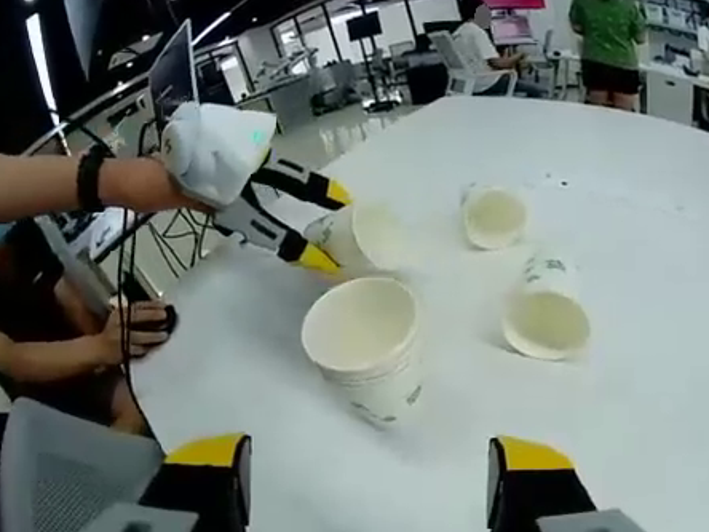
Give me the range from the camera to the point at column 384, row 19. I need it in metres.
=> 4.38 metres.
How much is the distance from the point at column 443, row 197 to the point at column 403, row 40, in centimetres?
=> I get 528 centimetres.
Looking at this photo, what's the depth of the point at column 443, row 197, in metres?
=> Depth: 0.50 metres.
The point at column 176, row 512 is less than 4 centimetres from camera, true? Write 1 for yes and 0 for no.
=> 0
